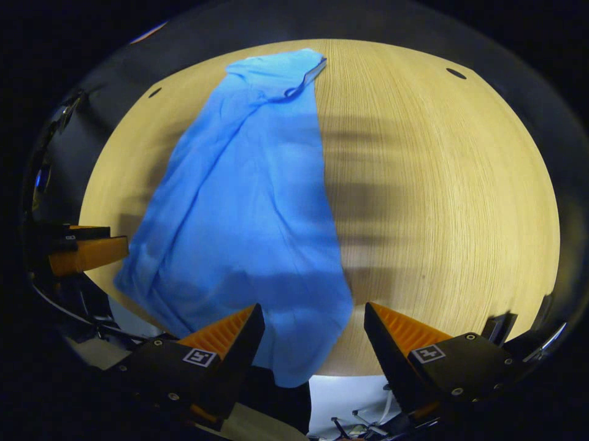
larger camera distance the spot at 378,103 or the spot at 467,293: the spot at 378,103
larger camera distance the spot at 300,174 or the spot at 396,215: the spot at 300,174
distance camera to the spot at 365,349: 141 mm
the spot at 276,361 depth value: 149 mm
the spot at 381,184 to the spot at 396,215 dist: 37 mm
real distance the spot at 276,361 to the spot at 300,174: 217 mm
